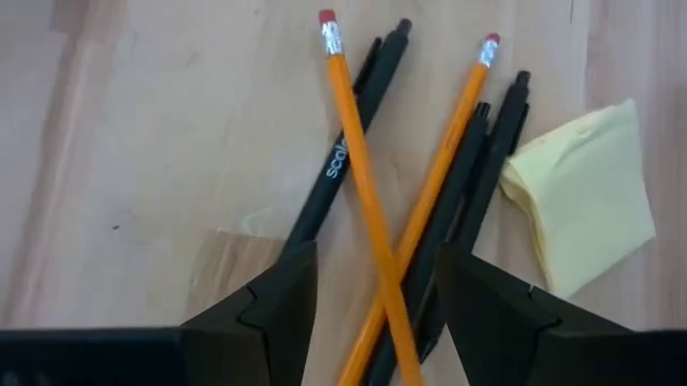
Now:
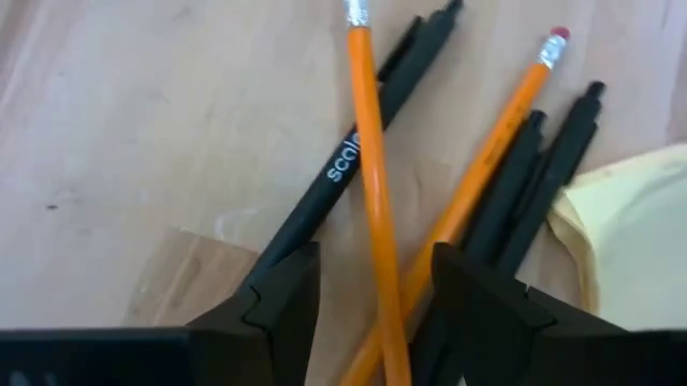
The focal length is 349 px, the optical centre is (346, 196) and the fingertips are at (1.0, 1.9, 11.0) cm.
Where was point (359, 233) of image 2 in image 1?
[355, 218]
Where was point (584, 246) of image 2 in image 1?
[529, 200]
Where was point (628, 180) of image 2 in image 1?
[555, 144]
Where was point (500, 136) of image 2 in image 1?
[455, 126]
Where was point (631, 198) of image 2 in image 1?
[559, 158]
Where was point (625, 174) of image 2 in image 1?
[552, 140]
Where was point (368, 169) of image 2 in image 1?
[357, 165]
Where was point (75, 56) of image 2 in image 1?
[114, 102]
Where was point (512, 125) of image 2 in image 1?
[463, 117]
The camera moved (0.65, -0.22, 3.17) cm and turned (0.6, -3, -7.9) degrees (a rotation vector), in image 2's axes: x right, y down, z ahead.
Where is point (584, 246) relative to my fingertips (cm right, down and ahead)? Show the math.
Same point in image 1: (529, 200)
Lens distortion: small
Without the rotation = (529, 200) rotated by (-0.6, 3, 7.9) degrees = (550, 231)
Disparity in x = 550 − 584 = -34 px
Pixels from centre = 550 − 346 = 204 px
Depth = (focal length × move right − pixels from centre × move ahead) / disparity = (349 × 0.65 − 204 × 3.17) / (-34) = (226.85 − 646.68) / (-34) = -419.83 / (-34) = 12.3 cm
Right of the camera = (x − centre x) × depth / focal length = (584 − 346) × 12.3 / 349 = 8.4 cm
Down from the camera = (y − centre y) × depth / focal length = (246 − 196) × 12.3 / 349 = 1.8 cm
From the fingertips = (right, down, depth) − fingertips = (8.4, 1.8, 12.3) − (1.0, 1.9, 11.0) = (7.4, -0.1, 1.3) cm
Between the fingers? no
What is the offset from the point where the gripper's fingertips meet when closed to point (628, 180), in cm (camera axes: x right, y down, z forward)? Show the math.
Same point in image 1: (555, 144)
Lens distortion: small
Without the rotation = (555, 144) rotated by (-0.6, 3, 7.9) degrees = (586, 177)
Disparity in x = 586 − 628 = -42 px
Pixels from centre = 586 − 346 = 240 px
Depth = (focal length × move right − pixels from centre × move ahead) / disparity = (349 × 0.65 − 240 × 3.17) / (-42) = (226.85 − 760.8) / (-42) = -533.95 / (-42) = 12.7 cm
Right of the camera = (x − centre x) × depth / focal length = (628 − 346) × 12.7 / 349 = 10.3 cm
Down from the camera = (y − centre y) × depth / focal length = (180 − 196) × 12.7 / 349 = -0.6 cm
From the fingertips = (right, down, depth) − fingertips = (10.3, -0.6, 12.7) − (1.0, 1.9, 11.0) = (9.3, -2.5, 1.7) cm
Between the fingers? no
